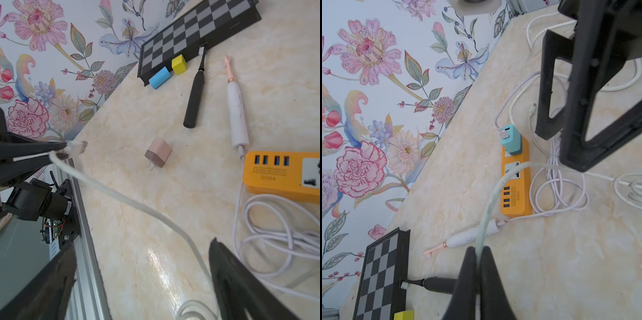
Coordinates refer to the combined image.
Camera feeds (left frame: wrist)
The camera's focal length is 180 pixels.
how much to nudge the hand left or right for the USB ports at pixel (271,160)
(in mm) right: 164
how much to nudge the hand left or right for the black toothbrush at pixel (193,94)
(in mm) right: 104
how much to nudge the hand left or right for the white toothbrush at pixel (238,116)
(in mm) right: 154
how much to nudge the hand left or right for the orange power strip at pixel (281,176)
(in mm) right: 167
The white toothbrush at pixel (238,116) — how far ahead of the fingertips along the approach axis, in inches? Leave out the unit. 9.0
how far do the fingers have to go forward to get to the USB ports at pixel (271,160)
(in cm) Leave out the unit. 14.3
